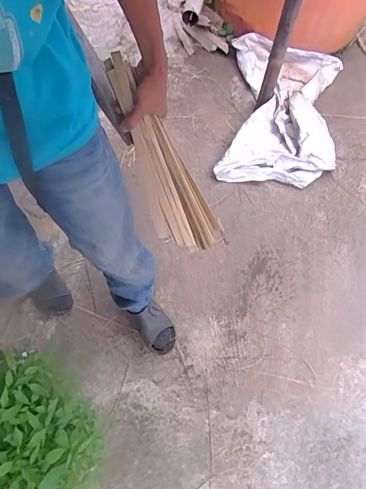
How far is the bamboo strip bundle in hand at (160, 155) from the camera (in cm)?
67.8
